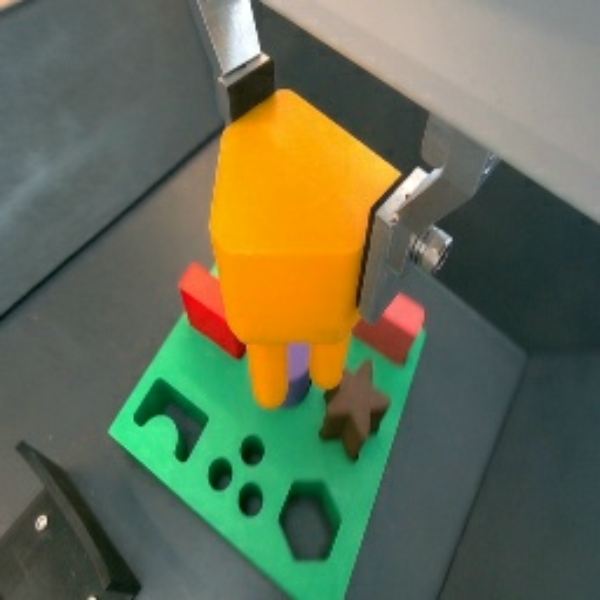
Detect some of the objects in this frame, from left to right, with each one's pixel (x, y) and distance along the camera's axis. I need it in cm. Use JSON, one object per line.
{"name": "black metal bracket", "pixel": [57, 547], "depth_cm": 32.6}
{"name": "green shape sorting board", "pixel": [193, 418], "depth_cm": 37.4}
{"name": "red block", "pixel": [200, 291], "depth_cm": 33.4}
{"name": "purple cylinder block", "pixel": [298, 355], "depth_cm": 31.5}
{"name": "brown star block", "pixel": [355, 411], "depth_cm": 29.6}
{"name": "red block", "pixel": [401, 322], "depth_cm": 33.2}

